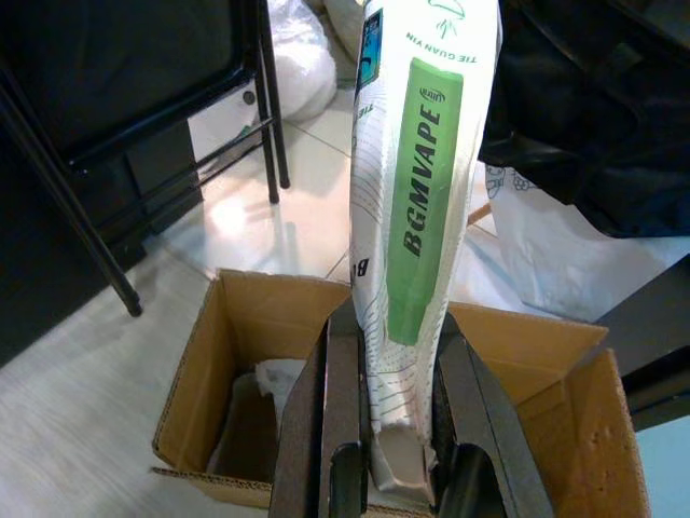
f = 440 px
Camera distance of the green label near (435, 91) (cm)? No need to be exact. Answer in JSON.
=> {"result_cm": 7}
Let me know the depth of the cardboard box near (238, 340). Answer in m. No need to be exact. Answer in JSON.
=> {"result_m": 0.55}
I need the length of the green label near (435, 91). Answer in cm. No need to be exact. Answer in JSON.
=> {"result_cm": 4}
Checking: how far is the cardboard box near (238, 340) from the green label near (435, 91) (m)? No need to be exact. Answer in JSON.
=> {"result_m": 0.52}
